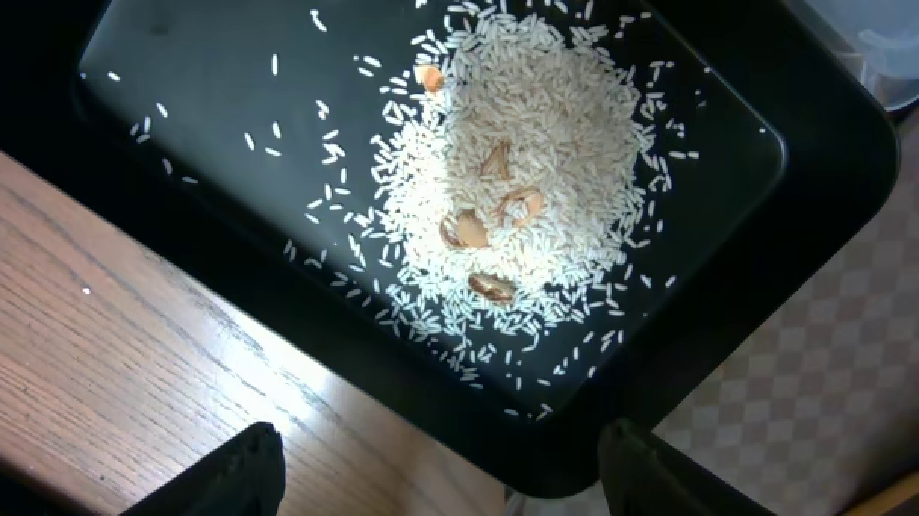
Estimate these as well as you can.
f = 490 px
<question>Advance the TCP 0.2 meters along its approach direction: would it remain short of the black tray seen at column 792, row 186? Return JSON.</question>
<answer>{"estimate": false}</answer>
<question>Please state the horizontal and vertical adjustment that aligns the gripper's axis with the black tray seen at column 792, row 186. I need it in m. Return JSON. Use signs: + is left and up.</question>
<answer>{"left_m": -0.145, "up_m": 0.017}</answer>
